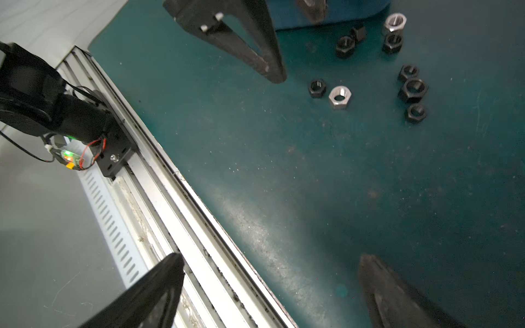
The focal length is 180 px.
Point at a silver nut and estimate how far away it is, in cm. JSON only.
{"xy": [340, 96], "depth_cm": 24.5}
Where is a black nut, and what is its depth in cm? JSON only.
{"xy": [414, 88], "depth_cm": 21.7}
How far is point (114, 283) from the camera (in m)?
0.254
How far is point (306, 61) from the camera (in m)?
0.276
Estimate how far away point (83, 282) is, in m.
0.269
